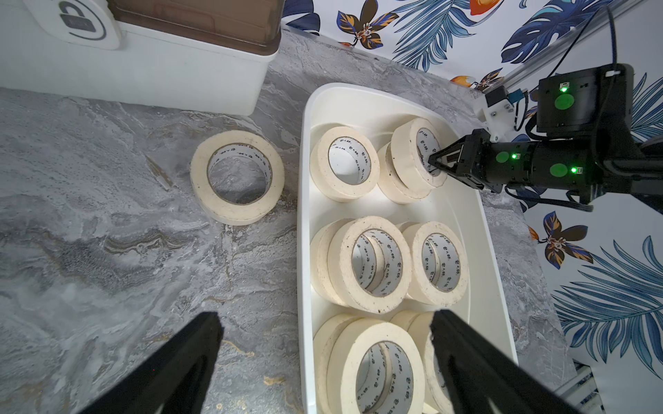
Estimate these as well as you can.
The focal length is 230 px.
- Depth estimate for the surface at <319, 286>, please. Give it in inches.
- 12.1 inches
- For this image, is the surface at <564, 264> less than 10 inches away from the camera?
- No
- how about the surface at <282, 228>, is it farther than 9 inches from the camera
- Yes
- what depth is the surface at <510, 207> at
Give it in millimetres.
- 599 millimetres
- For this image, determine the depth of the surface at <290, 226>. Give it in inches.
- 13.5 inches
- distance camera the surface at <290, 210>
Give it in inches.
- 13.8 inches
